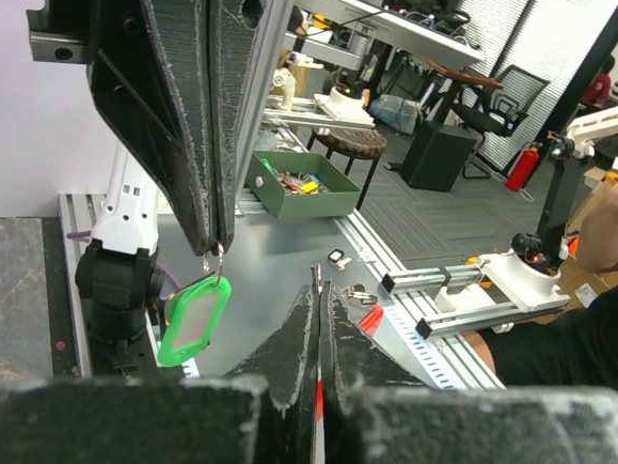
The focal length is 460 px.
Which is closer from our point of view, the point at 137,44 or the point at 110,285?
the point at 137,44

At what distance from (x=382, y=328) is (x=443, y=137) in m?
2.652

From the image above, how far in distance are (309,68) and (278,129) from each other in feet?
0.913

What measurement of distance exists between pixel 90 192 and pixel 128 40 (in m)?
0.704

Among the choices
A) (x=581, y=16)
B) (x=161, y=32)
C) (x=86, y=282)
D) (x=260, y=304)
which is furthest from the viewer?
(x=581, y=16)

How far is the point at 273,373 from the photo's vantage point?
78 mm

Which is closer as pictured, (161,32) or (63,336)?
(161,32)

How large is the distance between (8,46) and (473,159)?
3.965 meters

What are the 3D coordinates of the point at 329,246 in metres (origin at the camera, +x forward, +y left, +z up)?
(0.902, -0.040, -0.028)

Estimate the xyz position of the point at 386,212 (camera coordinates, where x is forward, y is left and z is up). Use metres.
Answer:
(2.833, -0.483, 0.121)

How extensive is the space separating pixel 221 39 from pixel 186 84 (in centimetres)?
1.9

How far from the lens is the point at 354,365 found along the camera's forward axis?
83 millimetres

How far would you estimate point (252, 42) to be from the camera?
15.2cm

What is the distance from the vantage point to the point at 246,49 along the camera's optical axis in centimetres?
15.1

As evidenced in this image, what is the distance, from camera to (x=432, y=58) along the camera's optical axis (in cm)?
91.5

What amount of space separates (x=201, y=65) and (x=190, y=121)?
17mm

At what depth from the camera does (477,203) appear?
3410mm

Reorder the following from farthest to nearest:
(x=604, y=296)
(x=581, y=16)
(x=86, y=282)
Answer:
(x=581, y=16), (x=604, y=296), (x=86, y=282)

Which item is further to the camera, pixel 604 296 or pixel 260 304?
pixel 604 296

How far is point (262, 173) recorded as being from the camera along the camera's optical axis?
36.56 inches

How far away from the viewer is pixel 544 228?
0.844 meters

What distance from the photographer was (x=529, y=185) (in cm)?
412.1

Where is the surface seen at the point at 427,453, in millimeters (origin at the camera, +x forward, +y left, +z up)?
(30, -8, -15)
